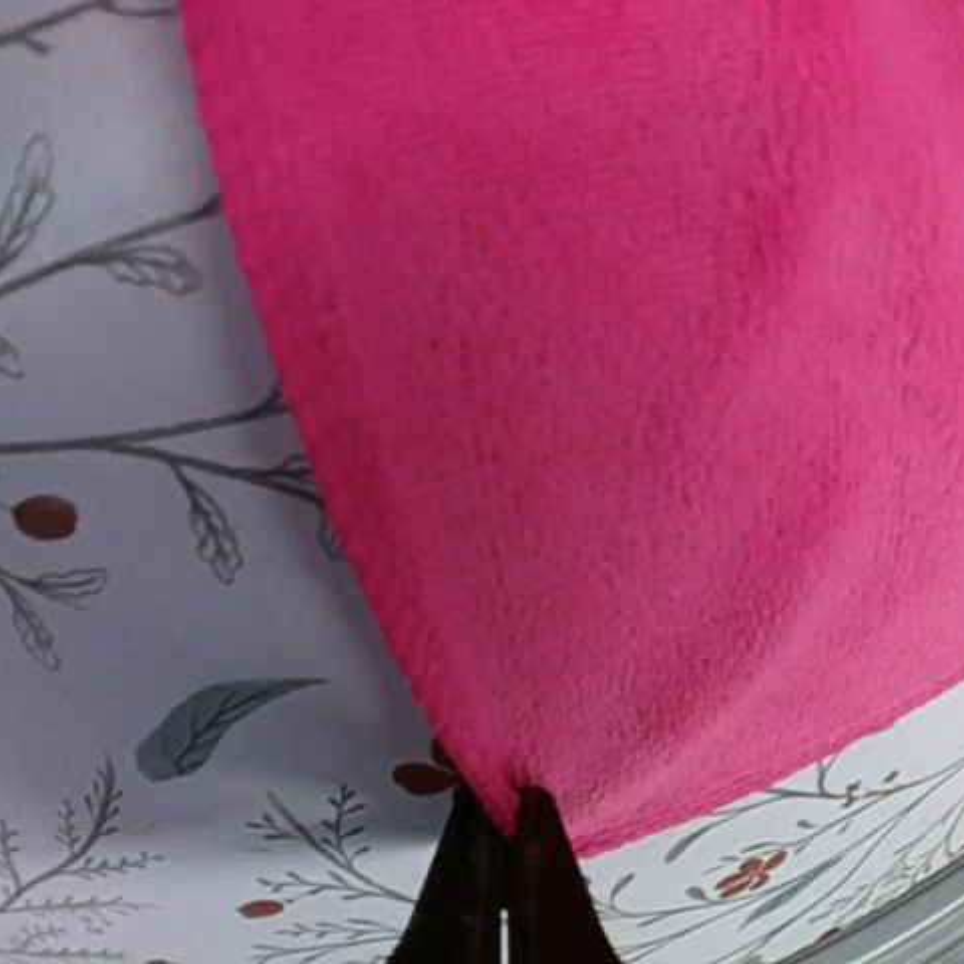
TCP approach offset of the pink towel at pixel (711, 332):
5 millimeters
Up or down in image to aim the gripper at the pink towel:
Up
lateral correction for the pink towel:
Right 21 millimeters
